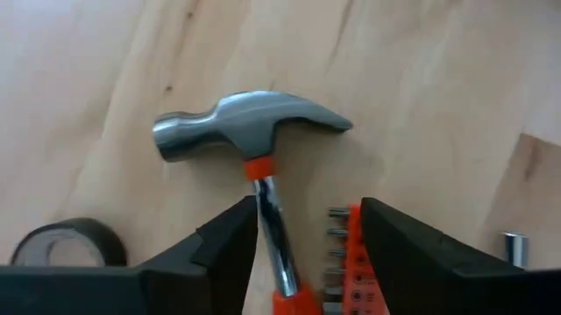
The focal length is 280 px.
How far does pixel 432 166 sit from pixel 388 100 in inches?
1.31

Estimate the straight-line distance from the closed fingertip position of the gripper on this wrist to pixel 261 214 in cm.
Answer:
1.9

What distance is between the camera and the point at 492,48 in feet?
0.413

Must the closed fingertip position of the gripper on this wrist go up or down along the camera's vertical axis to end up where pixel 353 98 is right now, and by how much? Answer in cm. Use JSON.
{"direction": "up", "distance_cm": 4.5}

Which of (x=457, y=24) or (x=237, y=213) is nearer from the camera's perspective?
(x=237, y=213)

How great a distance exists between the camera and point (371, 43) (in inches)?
4.88

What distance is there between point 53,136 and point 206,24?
86 mm

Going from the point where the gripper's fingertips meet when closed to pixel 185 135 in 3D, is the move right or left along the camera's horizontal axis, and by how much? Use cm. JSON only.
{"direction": "left", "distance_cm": 4.7}

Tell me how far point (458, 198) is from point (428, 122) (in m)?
0.034

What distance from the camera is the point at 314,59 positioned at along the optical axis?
0.123m

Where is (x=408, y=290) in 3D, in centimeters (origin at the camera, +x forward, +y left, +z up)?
(7.4, -3.3, -3.4)

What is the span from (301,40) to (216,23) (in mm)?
38

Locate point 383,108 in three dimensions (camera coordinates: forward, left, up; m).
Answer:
(0.120, -0.043, 0.022)

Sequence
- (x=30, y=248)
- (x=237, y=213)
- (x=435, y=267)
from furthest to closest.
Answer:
(x=30, y=248) → (x=237, y=213) → (x=435, y=267)

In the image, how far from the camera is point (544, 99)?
12.0 cm

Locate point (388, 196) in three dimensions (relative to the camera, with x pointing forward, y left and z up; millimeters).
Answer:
(120, -45, -15)

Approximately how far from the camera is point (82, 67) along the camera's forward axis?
129 millimetres

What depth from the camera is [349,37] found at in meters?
0.125

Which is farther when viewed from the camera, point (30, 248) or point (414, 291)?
point (30, 248)

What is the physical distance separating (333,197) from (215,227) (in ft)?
0.193

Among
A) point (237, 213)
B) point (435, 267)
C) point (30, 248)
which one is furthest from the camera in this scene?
point (30, 248)

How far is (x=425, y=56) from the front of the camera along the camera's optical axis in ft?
0.404

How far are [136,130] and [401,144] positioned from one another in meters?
0.116

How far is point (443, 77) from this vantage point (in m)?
0.123

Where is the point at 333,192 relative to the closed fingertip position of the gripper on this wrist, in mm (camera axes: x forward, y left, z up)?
(12, -11, 5)

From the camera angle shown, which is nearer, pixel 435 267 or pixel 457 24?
pixel 435 267

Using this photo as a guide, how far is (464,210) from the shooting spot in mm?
117
